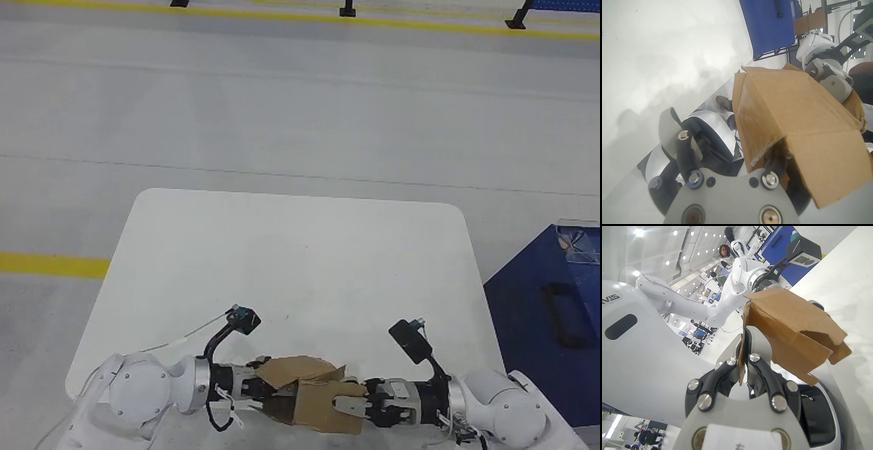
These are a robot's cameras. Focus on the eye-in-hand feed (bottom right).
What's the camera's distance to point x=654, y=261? About 149.4 inches.
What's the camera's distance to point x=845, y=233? About 54.0 inches.
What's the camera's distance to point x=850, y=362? About 9.2 inches.
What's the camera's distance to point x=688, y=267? About 211.1 inches.
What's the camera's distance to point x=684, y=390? About 10.2 inches.
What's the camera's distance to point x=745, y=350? About 4.4 inches.
